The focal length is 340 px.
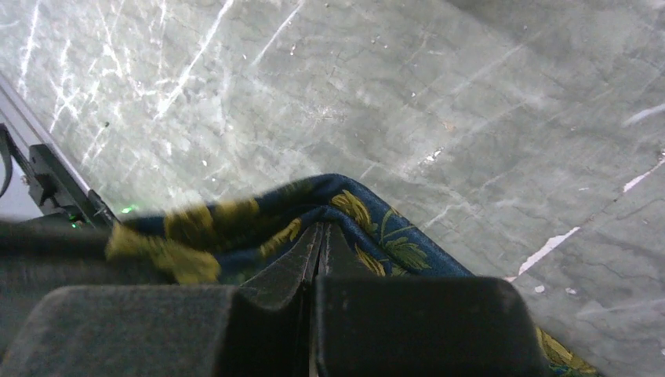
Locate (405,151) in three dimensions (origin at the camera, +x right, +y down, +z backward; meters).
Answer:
(0.026, -0.013, -0.131)

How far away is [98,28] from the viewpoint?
0.223m

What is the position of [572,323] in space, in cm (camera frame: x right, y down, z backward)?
(7.9, 4.7, -11.4)

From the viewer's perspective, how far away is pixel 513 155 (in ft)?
0.366

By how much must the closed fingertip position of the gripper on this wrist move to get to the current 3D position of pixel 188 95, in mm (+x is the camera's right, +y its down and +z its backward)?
(-79, -70, -41)

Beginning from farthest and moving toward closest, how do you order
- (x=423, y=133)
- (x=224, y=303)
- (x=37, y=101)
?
(x=37, y=101), (x=423, y=133), (x=224, y=303)

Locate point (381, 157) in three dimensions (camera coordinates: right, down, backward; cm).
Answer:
(1.7, -1.2, -13.7)

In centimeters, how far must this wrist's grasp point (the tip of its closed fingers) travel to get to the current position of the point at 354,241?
1.4

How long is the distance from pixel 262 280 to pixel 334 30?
0.331ft

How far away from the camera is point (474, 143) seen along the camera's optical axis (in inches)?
4.61

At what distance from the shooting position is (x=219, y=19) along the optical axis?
16.5 centimetres

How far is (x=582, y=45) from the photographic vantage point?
0.095m

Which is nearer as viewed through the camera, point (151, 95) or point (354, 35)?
point (354, 35)

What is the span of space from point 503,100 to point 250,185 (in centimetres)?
12.7

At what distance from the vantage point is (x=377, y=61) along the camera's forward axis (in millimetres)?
128

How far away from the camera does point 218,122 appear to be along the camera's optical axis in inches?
7.20

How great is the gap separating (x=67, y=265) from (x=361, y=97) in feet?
0.349

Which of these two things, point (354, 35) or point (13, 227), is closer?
point (13, 227)

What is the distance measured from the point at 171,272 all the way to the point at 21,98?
0.359 m

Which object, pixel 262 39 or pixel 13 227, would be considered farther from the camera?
pixel 262 39

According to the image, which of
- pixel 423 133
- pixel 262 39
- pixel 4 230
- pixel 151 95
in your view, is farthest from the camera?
pixel 151 95

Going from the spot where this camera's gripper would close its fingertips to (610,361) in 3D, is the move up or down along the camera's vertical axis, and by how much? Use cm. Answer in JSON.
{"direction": "down", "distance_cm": 3.9}

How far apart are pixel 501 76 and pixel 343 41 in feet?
0.197

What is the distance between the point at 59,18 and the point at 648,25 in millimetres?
334

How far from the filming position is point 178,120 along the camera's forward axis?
0.659 ft

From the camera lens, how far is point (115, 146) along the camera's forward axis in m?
0.249

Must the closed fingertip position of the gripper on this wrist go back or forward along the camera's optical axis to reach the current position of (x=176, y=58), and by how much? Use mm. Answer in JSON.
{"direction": "forward", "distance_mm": 39}
